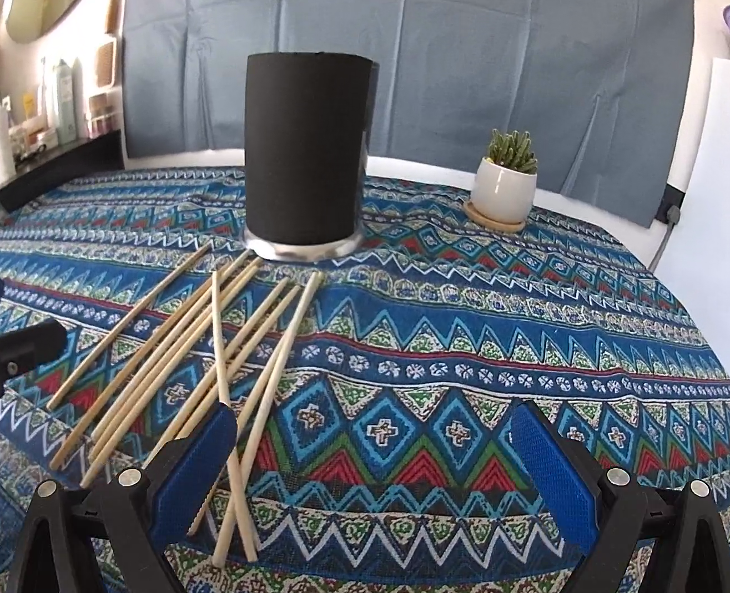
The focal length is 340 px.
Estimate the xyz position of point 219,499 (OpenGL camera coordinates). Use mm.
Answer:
(-60, -82, -112)

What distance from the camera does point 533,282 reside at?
284 millimetres

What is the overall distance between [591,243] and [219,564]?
1.722ft

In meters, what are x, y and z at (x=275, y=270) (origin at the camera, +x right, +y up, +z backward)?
(-0.068, 0.020, -0.255)

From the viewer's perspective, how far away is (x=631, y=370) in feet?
0.653

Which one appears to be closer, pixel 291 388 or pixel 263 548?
pixel 263 548

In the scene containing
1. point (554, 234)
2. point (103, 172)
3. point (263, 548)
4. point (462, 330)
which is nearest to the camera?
point (263, 548)

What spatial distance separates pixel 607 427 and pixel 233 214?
14.77 inches

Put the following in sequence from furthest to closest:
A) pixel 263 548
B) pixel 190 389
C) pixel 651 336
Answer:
1. pixel 651 336
2. pixel 190 389
3. pixel 263 548

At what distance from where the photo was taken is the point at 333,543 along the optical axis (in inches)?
4.14

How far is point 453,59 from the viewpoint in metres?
0.446

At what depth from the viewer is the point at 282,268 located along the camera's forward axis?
0.259 m

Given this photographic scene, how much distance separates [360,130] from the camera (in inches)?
9.35

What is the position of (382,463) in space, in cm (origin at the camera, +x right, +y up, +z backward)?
(0.8, -7.3, -13.7)

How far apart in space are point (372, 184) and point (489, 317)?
0.945ft

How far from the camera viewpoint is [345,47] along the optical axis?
45.4cm

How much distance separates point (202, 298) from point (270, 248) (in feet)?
0.255

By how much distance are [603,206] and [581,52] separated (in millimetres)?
307

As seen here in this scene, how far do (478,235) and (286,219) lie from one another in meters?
0.202

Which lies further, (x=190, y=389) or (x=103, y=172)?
(x=103, y=172)

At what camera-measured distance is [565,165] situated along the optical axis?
1.703 feet

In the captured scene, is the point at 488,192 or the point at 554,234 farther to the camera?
the point at 554,234

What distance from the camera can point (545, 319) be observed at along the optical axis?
240mm
